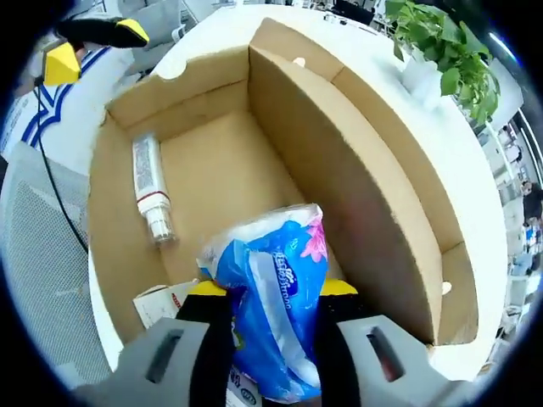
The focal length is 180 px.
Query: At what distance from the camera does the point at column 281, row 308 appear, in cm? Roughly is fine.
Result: Roughly 6 cm
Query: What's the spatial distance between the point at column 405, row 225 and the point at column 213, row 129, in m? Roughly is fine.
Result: Roughly 0.20 m
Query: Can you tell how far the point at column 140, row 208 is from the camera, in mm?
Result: Roughly 125 mm
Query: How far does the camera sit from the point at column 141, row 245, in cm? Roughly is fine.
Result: Roughly 11 cm
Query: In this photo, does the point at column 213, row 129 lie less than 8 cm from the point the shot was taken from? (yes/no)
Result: No
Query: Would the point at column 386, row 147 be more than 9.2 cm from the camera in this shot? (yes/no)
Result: Yes
